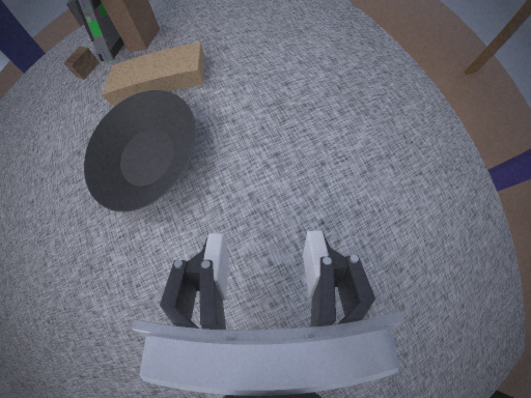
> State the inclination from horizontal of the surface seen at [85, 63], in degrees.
90 degrees
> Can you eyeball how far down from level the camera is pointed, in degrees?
77 degrees
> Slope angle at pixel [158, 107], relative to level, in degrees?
42 degrees
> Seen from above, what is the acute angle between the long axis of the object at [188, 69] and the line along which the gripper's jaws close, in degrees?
4 degrees
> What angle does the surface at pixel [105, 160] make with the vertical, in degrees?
48 degrees
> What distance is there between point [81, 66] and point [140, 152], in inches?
9 in
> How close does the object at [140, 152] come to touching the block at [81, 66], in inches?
7 in
